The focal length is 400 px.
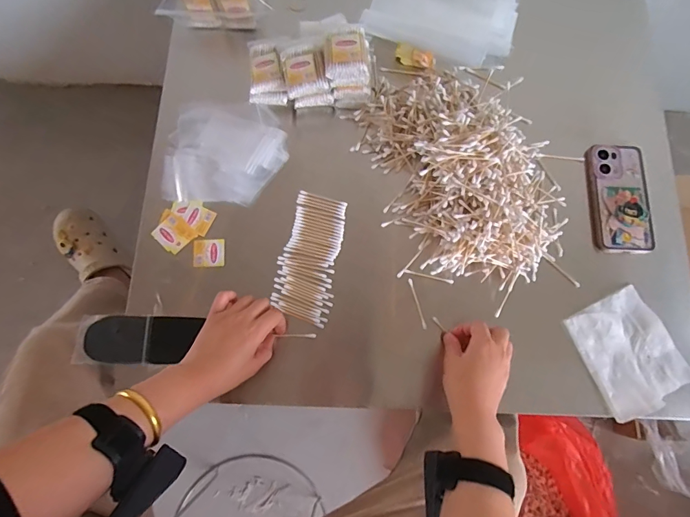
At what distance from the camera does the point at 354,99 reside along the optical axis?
1.946ft

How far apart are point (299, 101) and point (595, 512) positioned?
92.3cm

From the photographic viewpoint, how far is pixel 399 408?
84.2cm

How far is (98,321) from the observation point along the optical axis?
54.0cm

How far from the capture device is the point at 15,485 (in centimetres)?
29.4

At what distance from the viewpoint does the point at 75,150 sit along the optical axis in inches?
45.21

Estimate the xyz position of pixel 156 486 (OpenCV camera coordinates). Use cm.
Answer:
(-17.2, 20.7, 36.6)

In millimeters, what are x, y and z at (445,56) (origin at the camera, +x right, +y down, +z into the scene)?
(162, -324, 642)

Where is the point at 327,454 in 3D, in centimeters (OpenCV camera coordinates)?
(-4.0, 44.2, 90.3)

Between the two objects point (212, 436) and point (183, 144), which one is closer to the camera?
point (183, 144)

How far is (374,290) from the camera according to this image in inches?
35.46

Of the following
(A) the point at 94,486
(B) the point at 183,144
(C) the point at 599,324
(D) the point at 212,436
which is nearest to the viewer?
(A) the point at 94,486

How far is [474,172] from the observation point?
0.513 meters

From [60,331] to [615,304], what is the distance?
29.60 inches

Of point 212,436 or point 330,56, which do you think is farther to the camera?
point 212,436

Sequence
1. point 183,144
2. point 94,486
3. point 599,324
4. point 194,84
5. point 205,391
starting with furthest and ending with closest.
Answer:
1. point 194,84
2. point 183,144
3. point 599,324
4. point 205,391
5. point 94,486

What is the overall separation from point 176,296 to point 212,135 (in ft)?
0.783

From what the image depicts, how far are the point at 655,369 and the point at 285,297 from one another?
0.497 m

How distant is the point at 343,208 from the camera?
57.8 centimetres

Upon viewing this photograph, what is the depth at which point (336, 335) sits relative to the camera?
0.921 m

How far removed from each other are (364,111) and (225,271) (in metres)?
0.310

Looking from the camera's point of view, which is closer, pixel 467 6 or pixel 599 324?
pixel 599 324

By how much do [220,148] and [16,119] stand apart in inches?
35.03
